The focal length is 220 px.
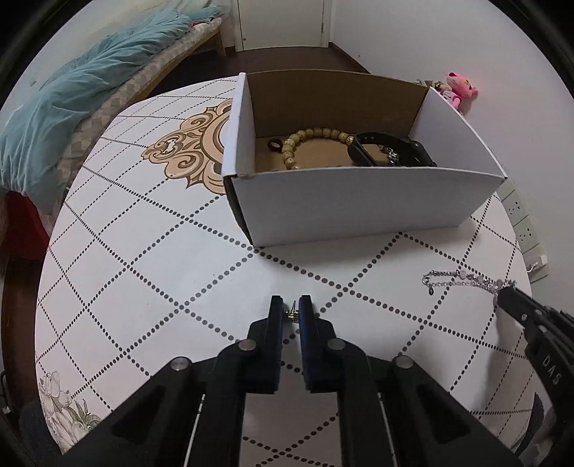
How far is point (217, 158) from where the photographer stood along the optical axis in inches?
7.31

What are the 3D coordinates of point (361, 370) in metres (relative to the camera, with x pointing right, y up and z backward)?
(0.024, -0.043, -0.063)

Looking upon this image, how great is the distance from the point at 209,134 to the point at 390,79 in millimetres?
188

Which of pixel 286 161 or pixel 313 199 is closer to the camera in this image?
pixel 313 199

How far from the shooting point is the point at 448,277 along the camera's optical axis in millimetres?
136

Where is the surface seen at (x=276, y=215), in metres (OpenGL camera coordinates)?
(-0.007, 0.015, -0.113)

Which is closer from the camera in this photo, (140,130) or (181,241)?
(181,241)

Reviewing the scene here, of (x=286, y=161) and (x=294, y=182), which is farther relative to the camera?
(x=286, y=161)

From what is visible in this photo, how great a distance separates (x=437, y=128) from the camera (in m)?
0.150

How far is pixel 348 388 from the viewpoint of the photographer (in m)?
0.056

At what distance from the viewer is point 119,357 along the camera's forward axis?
0.359 feet

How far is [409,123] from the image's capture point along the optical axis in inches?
7.21

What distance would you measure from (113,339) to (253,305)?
0.386ft

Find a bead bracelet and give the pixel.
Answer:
[309,142]

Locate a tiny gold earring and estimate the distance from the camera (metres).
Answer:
[291, 316], 0.128 metres

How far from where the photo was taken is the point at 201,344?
0.119 m

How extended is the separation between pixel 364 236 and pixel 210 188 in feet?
0.416

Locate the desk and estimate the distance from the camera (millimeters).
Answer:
(144, 259), 143 millimeters

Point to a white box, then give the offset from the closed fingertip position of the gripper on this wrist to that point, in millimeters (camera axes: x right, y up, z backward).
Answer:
(359, 208), offset (38, 54, 15)

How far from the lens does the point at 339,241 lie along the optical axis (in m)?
0.149

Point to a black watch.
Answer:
(391,149)

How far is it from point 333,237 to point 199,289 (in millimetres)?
96
